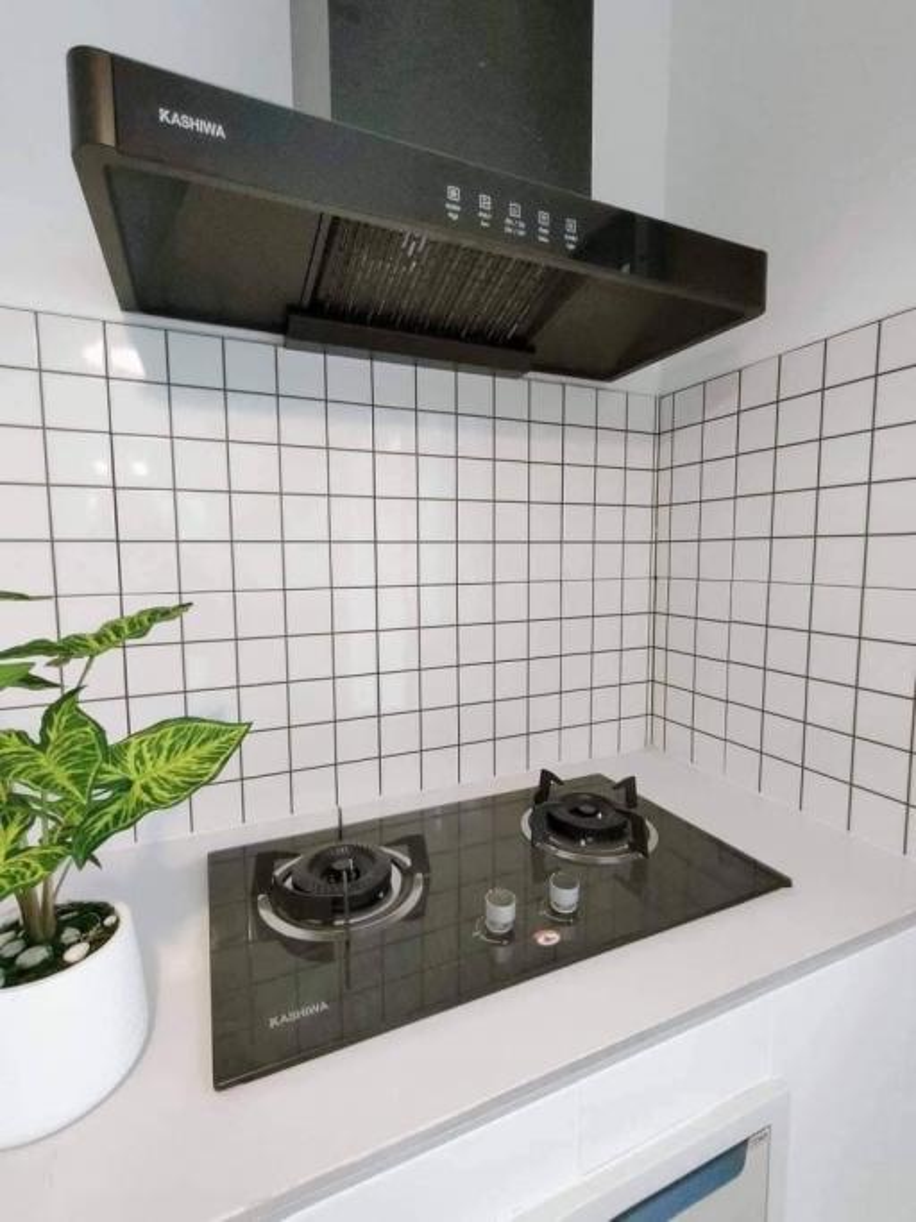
[INFO] more distant: the spot at pixel x=449, y=1027 or the burner cap seen at x=333, y=882: The burner cap seen at x=333, y=882.
[INFO] the large burner seen at x=339, y=888 camera range: 0.77 m.
[INFO] estimated depth of the range hood metal mesh grille: 0.81 m.
[INFO] distance from camera to the gas cooktop: 0.78 m.
[INFO] measured depth of the green leaf seen at x=154, y=775: 0.55 m.
[INFO] the spot at pixel x=661, y=88 minus the spot at pixel x=793, y=292 depth: 0.19 m.
[INFO] Euclidean distance the burner cap seen at x=333, y=882 to the range hood metal mesh grille seen at x=430, y=285: 0.70 m.
